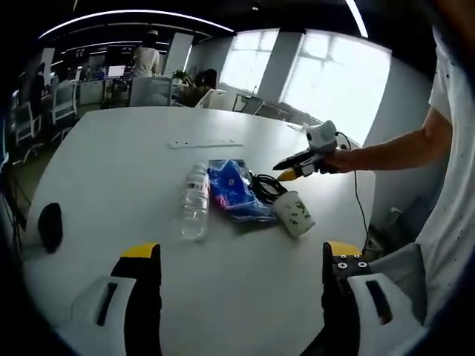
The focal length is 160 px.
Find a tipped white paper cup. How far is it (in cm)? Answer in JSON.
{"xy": [295, 213], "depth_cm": 28.9}
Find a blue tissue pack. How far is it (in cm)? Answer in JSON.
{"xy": [236, 188], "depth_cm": 32.4}
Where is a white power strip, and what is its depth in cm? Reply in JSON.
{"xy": [204, 142], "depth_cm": 54.7}
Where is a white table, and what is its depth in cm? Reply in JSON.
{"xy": [111, 156], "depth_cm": 32.0}
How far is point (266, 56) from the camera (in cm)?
281.6
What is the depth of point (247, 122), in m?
1.03
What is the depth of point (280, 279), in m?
0.21
